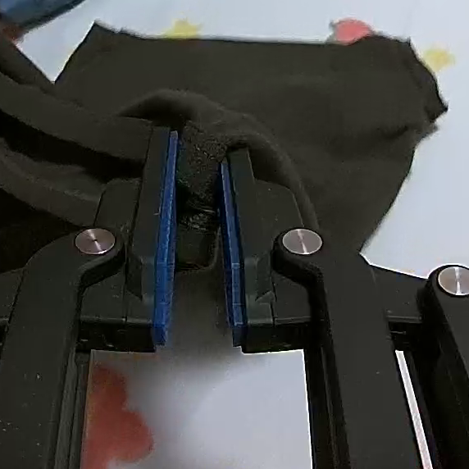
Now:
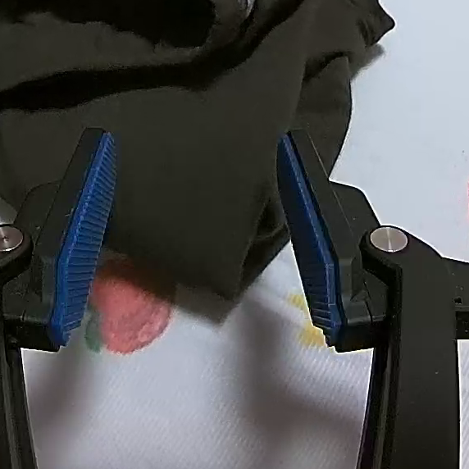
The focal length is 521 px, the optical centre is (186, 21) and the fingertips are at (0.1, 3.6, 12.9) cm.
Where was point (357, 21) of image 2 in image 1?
[424, 106]
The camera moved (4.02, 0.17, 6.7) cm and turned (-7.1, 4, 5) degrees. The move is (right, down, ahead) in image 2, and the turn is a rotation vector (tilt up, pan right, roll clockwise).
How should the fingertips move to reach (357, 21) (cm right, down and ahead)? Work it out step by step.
In image 1: (424, 106)
Lens distortion: too large to triangulate
Estimated depth ≈ 19.4 cm
Right of the camera ≈ 6.6 cm
Down from the camera ≈ 0.0 cm
From the fingertips = (right, down, depth) − fingertips = (6.6, 0.0, 19.4) − (0.1, 3.6, 12.9) = (6.5, -3.6, 6.5) cm
If I closed now, would that point be between the fingertips? no
